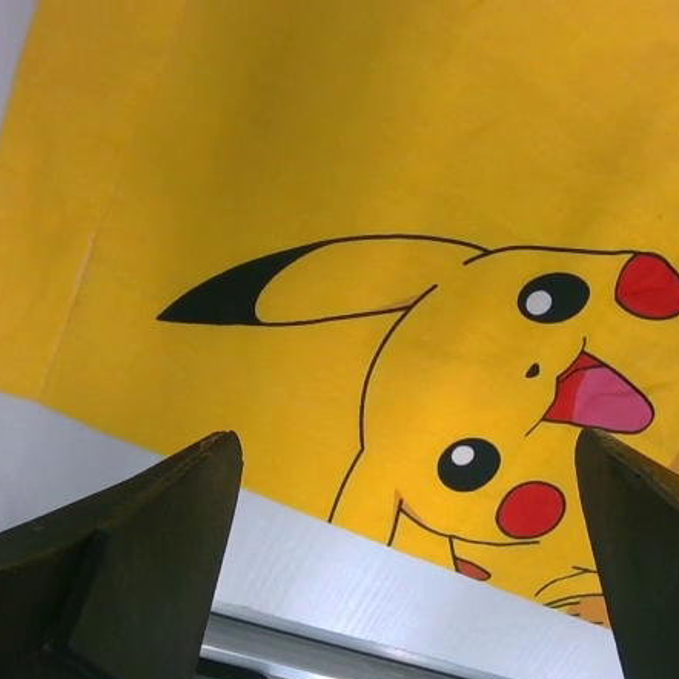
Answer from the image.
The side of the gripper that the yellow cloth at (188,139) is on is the left.
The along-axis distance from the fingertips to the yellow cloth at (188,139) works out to 123 mm.
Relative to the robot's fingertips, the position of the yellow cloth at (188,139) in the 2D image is higher.
